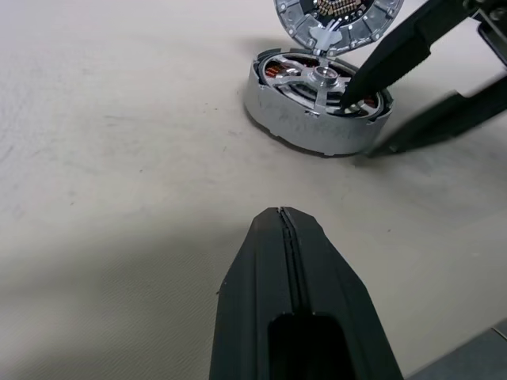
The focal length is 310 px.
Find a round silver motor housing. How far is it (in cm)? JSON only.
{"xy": [322, 128], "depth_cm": 15.7}
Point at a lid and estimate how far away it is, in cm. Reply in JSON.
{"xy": [331, 28], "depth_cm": 18.4}
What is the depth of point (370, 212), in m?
0.142
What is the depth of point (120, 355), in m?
0.083
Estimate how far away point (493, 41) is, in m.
0.137
